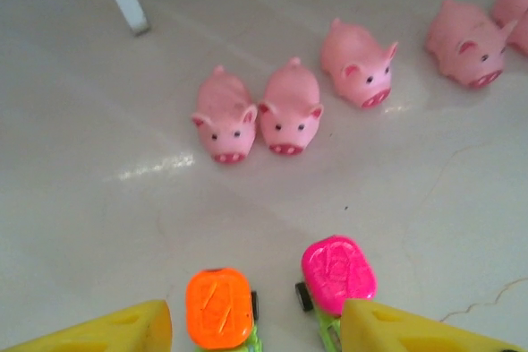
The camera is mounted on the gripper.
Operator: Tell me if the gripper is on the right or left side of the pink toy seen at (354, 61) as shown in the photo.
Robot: left
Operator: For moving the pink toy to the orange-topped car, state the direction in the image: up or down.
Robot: down
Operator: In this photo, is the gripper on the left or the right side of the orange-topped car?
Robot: right
